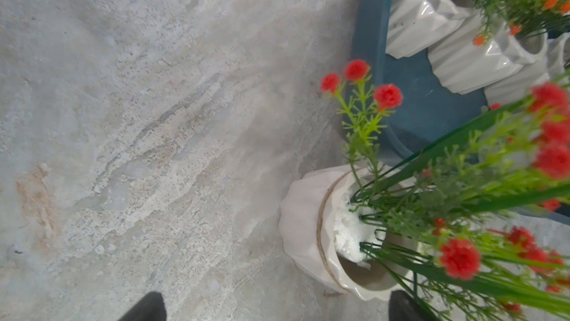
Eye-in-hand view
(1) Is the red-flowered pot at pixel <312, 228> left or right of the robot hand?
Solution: right
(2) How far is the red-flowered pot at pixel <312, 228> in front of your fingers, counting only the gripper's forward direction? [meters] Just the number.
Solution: 0.07
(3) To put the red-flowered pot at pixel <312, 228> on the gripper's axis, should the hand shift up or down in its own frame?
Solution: down
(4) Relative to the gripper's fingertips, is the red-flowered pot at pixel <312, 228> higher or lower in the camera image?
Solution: higher
